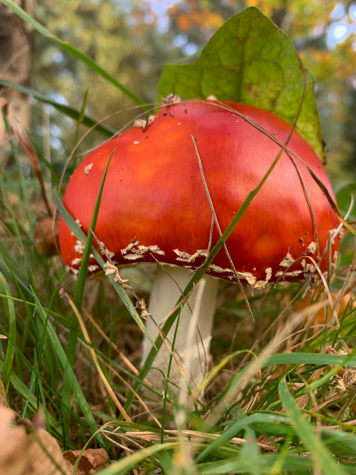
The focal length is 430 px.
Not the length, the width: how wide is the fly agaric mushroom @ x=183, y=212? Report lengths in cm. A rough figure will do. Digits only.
9
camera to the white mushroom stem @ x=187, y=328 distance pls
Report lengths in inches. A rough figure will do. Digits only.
7
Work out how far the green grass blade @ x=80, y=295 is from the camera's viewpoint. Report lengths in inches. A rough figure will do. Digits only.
6
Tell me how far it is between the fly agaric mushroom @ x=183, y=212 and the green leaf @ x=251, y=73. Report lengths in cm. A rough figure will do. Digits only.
8
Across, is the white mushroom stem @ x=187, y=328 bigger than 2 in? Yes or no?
No.
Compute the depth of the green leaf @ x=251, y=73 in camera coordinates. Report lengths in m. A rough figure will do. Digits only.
0.18
